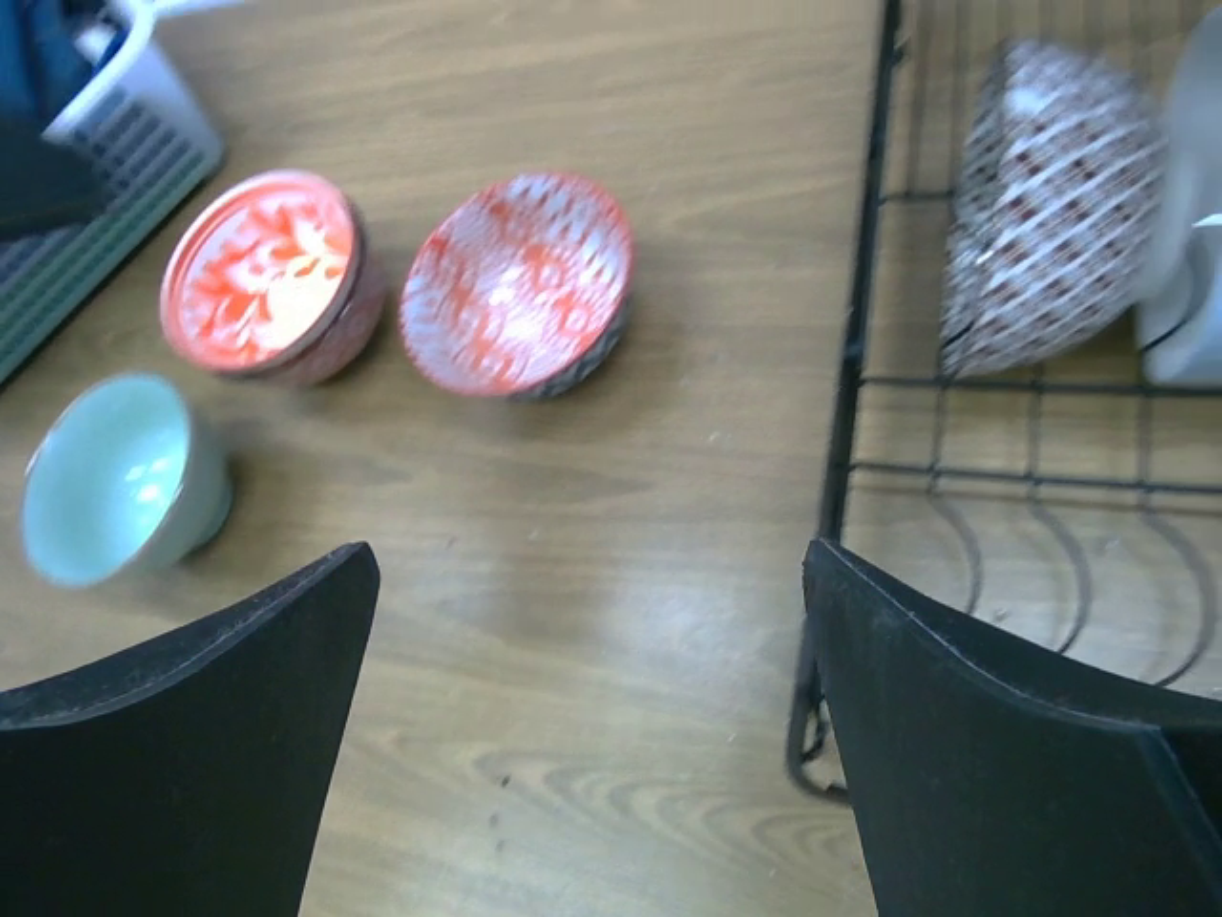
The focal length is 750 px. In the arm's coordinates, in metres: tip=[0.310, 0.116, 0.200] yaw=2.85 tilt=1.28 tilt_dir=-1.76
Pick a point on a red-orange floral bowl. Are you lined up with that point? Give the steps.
Red-orange floral bowl: pixel (273, 287)
Spot straight below the gripper: (749, 670)
Offset right in the picture: about -0.255 m
Offset up in the picture: about 0.225 m
Picture right, in the arm's axes = (cos(yaw), sin(yaw)) = (cos(2.85), sin(2.85)) = (-0.958, 0.287)
Picture up, in the arm's axes = (-sin(yaw), cos(yaw)) = (-0.287, -0.958)
Move = offset right * picture right + offset up * picture up = -0.255 * (-0.958, 0.287) + 0.225 * (-0.287, -0.958) = (0.180, -0.289) m
Target = tip + move = (0.310, 0.116) + (0.180, -0.289) = (0.490, -0.173) m
Length of the move = sqrt(0.180^2 + (-0.289)^2) = 0.340 m
Lined up (within 0.02 m)? 0.340 >= 0.02, so no
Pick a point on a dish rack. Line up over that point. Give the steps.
Dish rack: pixel (1041, 497)
Spot straight below the gripper: (749, 670)
Offset right in the picture: about 0.121 m
Offset up in the picture: about 0.060 m
Picture right, in the arm's axes = (cos(yaw), sin(yaw)) = (cos(2.85), sin(2.85)) = (-0.958, 0.287)
Picture up, in the arm's axes = (-sin(yaw), cos(yaw)) = (-0.287, -0.958)
Move = offset right * picture right + offset up * picture up = 0.121 * (-0.958, 0.287) + 0.060 * (-0.287, -0.958) = (-0.133, -0.023) m
Target = tip + move = (0.310, 0.116) + (-0.133, -0.023) = (0.177, 0.093) m
Length of the move = sqrt((-0.133)^2 + (-0.023)^2) = 0.135 m
Already lined up (within 0.02 m)? 0.135 >= 0.02, so no
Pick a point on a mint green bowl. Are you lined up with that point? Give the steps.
Mint green bowl: pixel (128, 488)
Spot straight below the gripper: (749, 670)
Offset right in the picture: about -0.346 m
Offset up in the picture: about 0.114 m
Picture right, in the arm's axes = (cos(yaw), sin(yaw)) = (cos(2.85), sin(2.85)) = (-0.958, 0.287)
Picture up, in the arm's axes = (-sin(yaw), cos(yaw)) = (-0.287, -0.958)
Move = offset right * picture right + offset up * picture up = -0.346 * (-0.958, 0.287) + 0.114 * (-0.287, -0.958) = (0.299, -0.209) m
Target = tip + move = (0.310, 0.116) + (0.299, -0.209) = (0.609, -0.093) m
Length of the move = sqrt(0.299^2 + (-0.209)^2) = 0.365 m
Lined up (within 0.02 m)? 0.365 >= 0.02, so no
